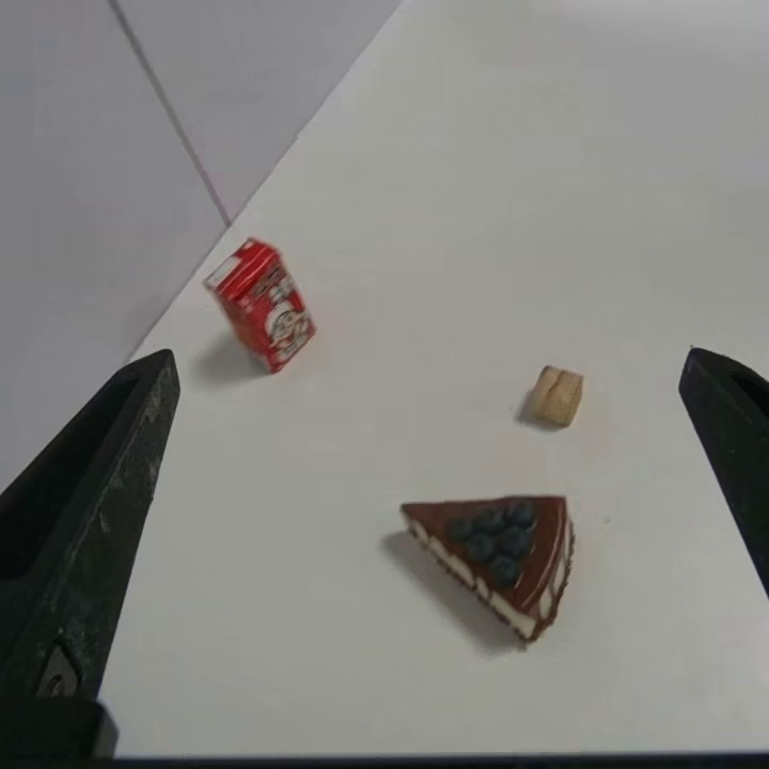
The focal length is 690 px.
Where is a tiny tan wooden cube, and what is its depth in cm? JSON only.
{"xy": [553, 402], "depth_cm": 41.9}
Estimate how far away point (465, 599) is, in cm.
39.2
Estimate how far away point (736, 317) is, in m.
0.45
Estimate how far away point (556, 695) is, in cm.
35.5
